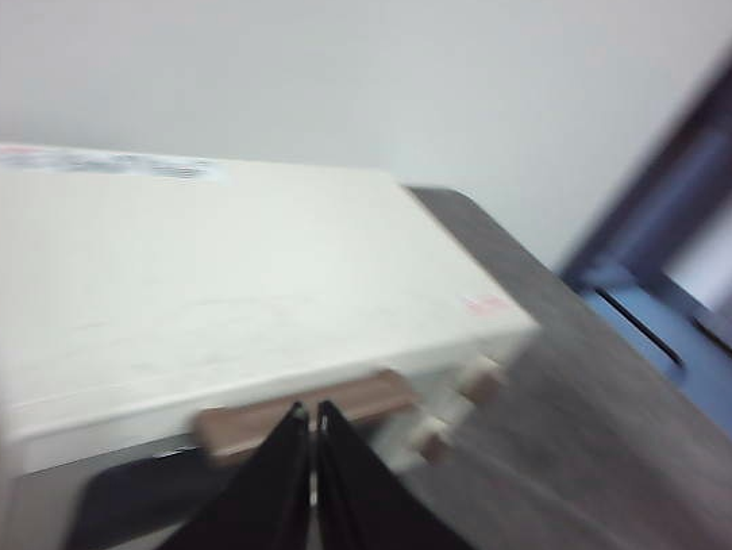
1. does the gripper need to shift left to line up with the oven at pixel x=197, y=300
yes
2. What is the depth value of the oven at pixel x=197, y=300?
32.5 centimetres
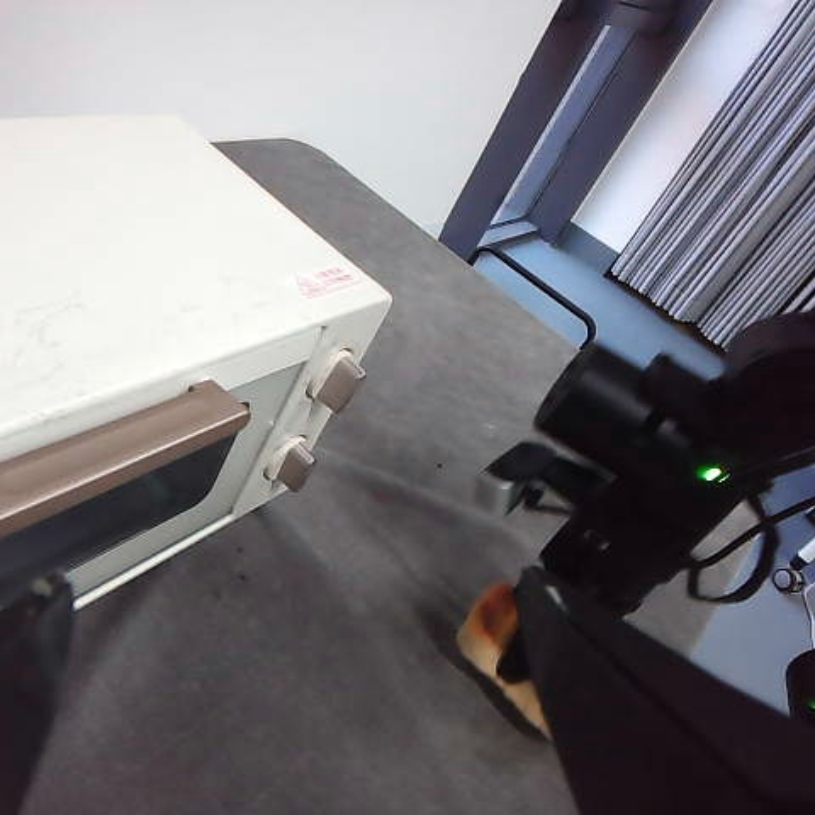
3. does the gripper need to shift left to line up with the bread at pixel x=484, y=623
no
4. What is the depth value of the bread at pixel x=484, y=623?
50.8 centimetres
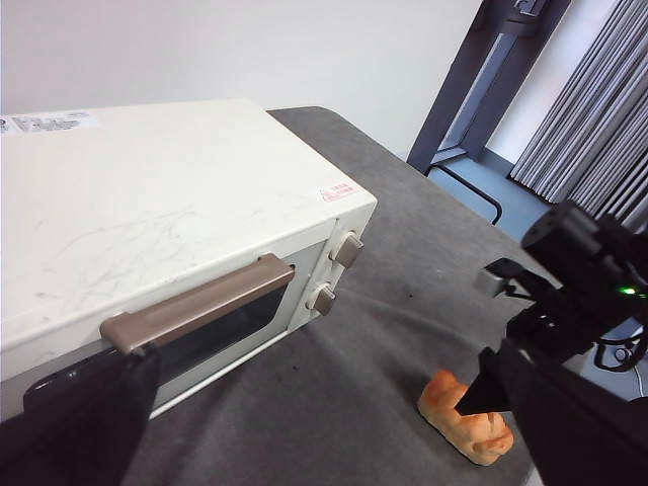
5. does the gripper need to shift left to line up with the bread at pixel x=463, y=420
no
6. What is the depth value of the bread at pixel x=463, y=420?
49.3 centimetres
